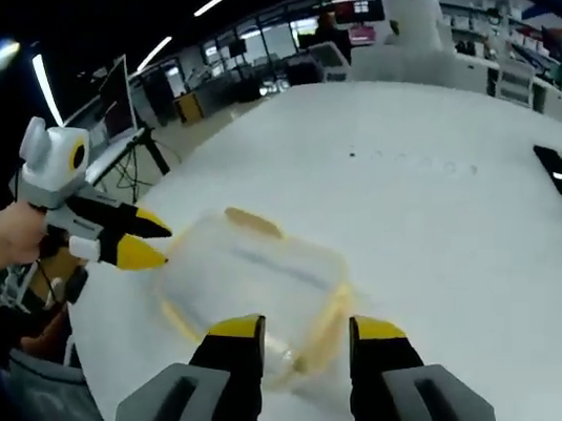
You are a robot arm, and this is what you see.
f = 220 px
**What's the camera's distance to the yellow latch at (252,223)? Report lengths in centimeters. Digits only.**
30.6

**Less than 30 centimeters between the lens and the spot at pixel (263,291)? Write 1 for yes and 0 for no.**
1

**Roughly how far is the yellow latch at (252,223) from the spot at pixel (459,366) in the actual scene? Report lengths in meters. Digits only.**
0.295

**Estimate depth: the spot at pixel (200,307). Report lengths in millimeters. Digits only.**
231

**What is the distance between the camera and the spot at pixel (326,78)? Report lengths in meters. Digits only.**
2.204

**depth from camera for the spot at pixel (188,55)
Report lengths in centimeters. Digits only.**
372.7

